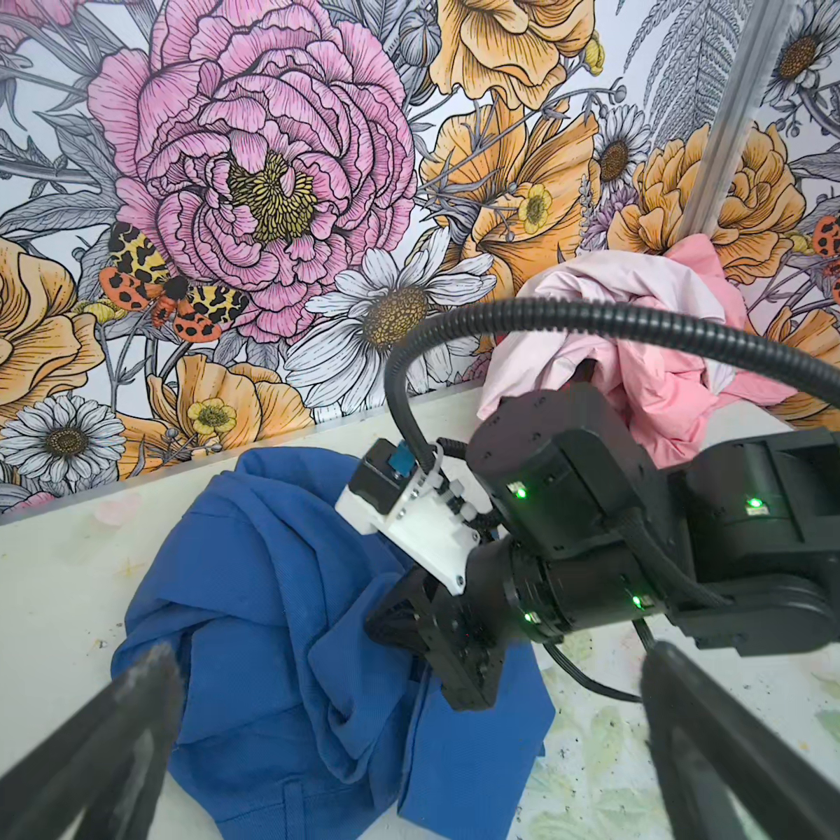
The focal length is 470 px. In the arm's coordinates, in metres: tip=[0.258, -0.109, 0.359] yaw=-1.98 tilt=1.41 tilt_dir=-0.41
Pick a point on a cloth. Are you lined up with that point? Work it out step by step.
Cloth: pixel (320, 733)
Where the gripper would land if lowered straight down: below the picture
Gap right in the picture ≈ -0.061 m
Gap up in the picture ≈ 0.099 m
Picture right, in the arm's axes = (cos(yaw), sin(yaw)) = (cos(-1.98), sin(-1.98)) = (-0.398, -0.917)
Picture up, in the arm's axes = (-sin(yaw), cos(yaw)) = (0.917, -0.398)
Move = gap right * picture right + gap up * picture up = -0.061 * (-0.398, -0.917) + 0.099 * (0.917, -0.398) = (0.115, 0.017) m
Target = tip + move = (0.258, -0.109) + (0.115, 0.017) = (0.373, -0.092) m
Distance to move = sqrt(0.115^2 + 0.017^2) = 0.116 m
Lined up (within 0.02 m)? 0.116 >= 0.02, so no
